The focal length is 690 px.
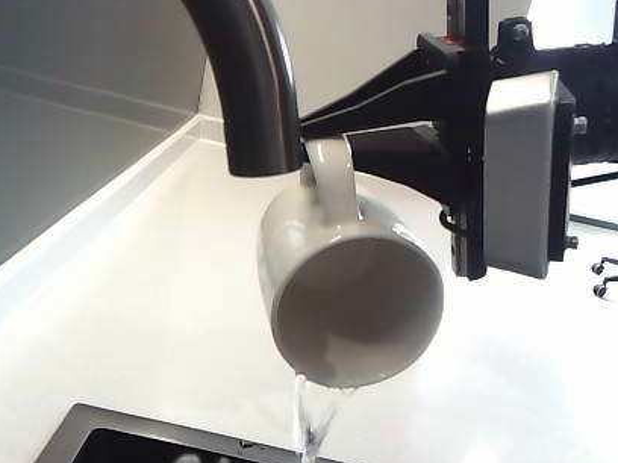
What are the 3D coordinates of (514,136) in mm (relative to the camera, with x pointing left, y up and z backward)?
(-73, 34, -249)

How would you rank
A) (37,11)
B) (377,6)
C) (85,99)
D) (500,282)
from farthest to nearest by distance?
(377,6), (500,282), (85,99), (37,11)

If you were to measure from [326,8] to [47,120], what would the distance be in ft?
2.58

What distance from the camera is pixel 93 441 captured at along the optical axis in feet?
1.72

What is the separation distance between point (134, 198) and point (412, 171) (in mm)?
764

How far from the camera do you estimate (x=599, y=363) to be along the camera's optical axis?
252.3cm

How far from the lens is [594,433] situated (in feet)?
2.28

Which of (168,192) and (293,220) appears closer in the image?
(293,220)

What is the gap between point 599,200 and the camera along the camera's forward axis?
362.6 centimetres

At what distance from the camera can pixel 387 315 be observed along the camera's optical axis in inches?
14.25

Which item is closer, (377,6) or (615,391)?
(377,6)

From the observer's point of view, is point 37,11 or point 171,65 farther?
point 171,65

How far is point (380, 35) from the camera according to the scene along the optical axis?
1.35m

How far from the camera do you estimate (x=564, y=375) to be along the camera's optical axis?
0.80m

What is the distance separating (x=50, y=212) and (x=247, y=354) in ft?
0.89

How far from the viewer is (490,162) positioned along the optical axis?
257 mm

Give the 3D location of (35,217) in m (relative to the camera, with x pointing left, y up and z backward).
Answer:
(0.285, 0.015, -0.703)

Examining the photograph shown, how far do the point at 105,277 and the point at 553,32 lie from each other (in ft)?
10.37

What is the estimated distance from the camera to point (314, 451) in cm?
56.0

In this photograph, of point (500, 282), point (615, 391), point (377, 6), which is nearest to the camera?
point (500, 282)

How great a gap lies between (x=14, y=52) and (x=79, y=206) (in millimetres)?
270

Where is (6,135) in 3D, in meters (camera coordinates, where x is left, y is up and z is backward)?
(0.271, 0.086, -0.603)

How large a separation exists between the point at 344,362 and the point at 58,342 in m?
0.39
